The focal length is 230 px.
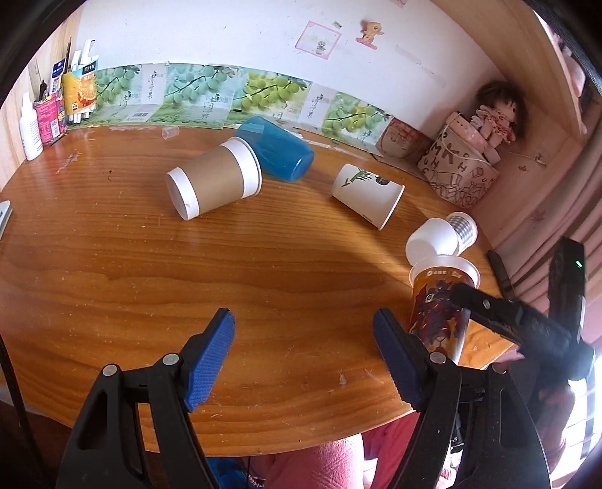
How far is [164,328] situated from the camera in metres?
0.152

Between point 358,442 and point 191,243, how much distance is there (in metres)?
0.318

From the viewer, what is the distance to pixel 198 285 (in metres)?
0.184

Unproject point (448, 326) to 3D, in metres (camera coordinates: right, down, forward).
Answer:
(0.129, 0.065, 0.165)

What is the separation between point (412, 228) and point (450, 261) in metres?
0.173

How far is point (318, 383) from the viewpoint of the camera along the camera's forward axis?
0.555 feet

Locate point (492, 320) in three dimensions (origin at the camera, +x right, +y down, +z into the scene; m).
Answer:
(0.137, 0.050, 0.118)

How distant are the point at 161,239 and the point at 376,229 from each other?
10.75 inches

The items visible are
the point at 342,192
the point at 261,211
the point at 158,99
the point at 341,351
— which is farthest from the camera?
the point at 158,99

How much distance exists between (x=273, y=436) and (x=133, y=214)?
24.8 centimetres

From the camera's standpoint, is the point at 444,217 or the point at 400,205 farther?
the point at 444,217

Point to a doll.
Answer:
(497, 113)

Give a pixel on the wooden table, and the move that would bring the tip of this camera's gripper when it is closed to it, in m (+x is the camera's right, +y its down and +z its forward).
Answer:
[263, 271], offset (-0.035, -0.016, 0.085)

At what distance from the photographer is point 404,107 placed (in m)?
0.446

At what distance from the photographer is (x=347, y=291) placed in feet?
0.772

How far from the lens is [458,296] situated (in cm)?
15.6

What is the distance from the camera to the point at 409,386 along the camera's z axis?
67 mm

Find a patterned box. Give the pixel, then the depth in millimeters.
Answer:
[461,171], 451 millimeters

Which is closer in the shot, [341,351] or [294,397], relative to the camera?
[294,397]

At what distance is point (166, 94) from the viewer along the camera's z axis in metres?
0.341
